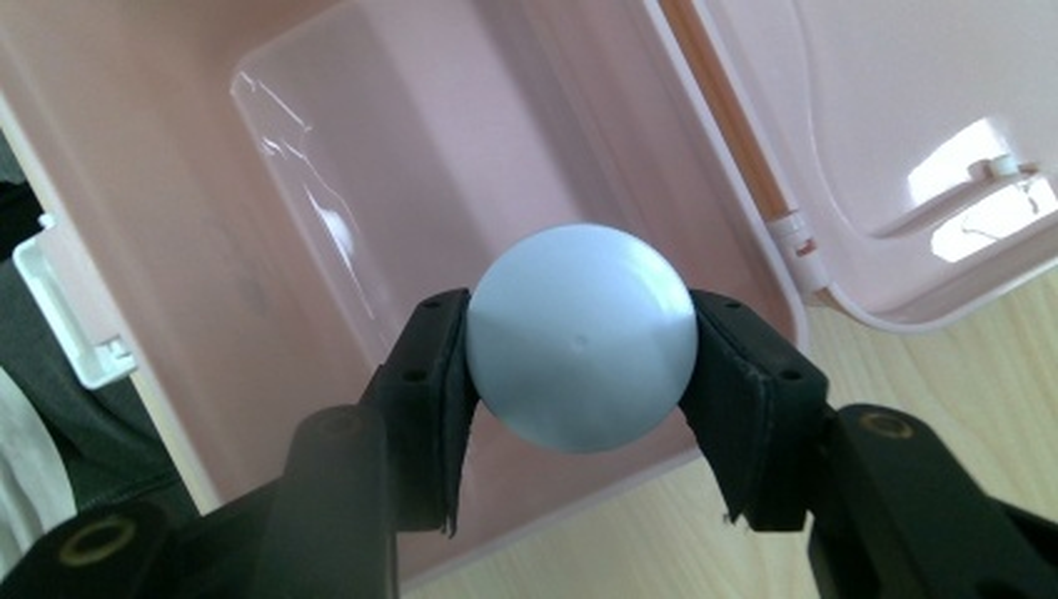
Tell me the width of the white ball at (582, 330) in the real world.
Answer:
3.8cm
